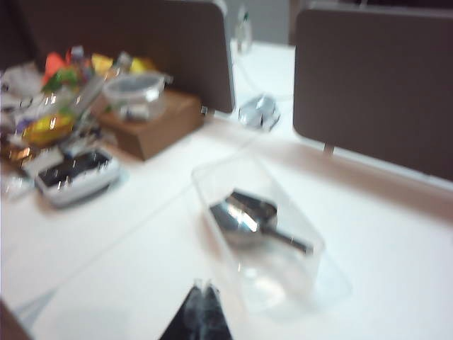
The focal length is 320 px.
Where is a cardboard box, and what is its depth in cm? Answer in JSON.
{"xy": [140, 138], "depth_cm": 80.1}
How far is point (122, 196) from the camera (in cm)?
74.3
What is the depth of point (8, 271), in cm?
59.5
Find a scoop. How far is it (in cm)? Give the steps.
Position in the image: (245, 217)
Endpoints: (256, 243), (271, 203)
Apparent span = √((271 − 256)² + (243 − 203)²) = 43 px
True span ≈ 8.1 cm
Depth = focal length × true span ÷ apparent span = 320 × 8.1 ÷ 43 = 60.3 cm
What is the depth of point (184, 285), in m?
0.55
